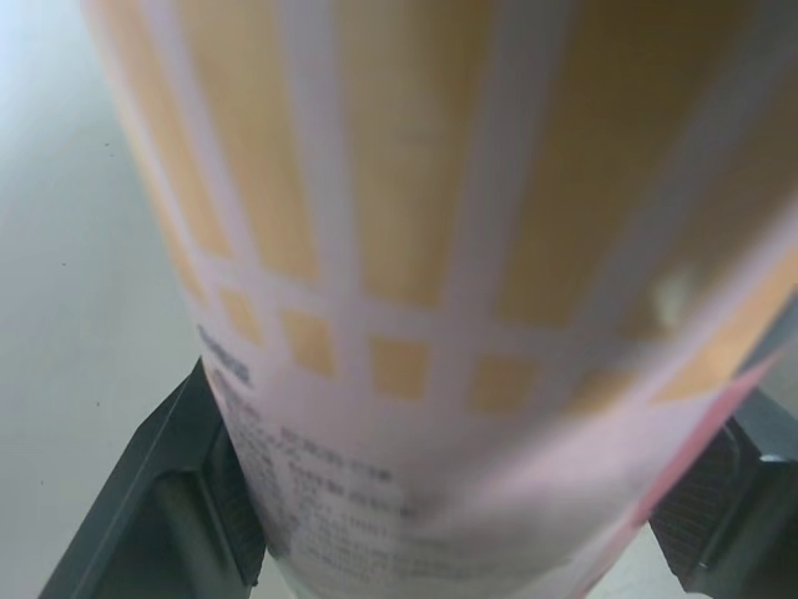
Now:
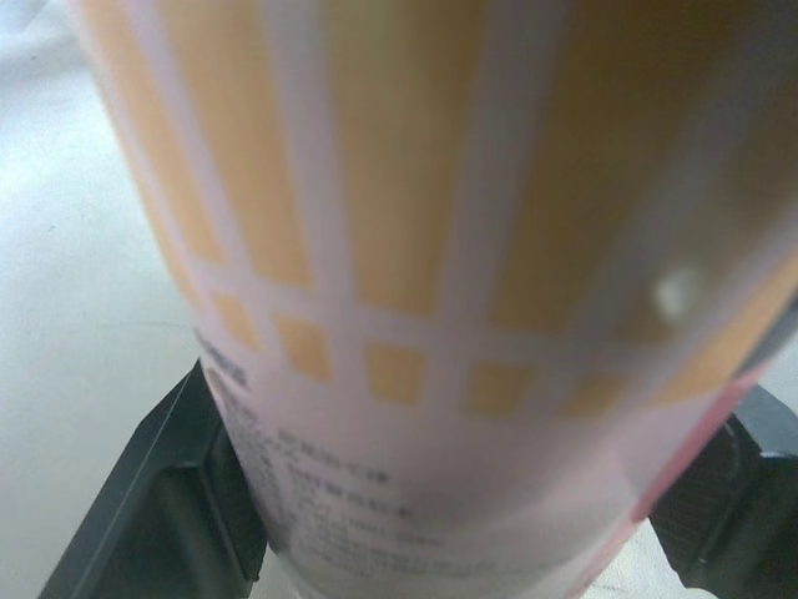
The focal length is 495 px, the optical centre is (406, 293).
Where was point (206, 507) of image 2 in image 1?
on the gripper
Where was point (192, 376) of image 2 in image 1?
on the gripper
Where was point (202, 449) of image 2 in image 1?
on the gripper
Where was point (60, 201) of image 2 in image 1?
out of view
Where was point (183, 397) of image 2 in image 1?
on the gripper
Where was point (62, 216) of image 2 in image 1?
out of view
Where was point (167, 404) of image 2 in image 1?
on the gripper
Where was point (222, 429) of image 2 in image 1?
on the gripper
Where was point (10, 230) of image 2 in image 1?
out of view
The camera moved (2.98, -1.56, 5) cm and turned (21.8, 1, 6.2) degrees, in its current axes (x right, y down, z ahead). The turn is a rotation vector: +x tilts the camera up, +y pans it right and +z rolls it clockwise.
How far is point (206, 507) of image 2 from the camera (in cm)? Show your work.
In image 1: it moves with the camera, so can't triangulate
Estimated depth ≈ 6.0 cm
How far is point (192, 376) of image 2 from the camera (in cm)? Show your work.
In image 1: it moves with the camera, so can't triangulate
Estimated depth ≈ 7.0 cm
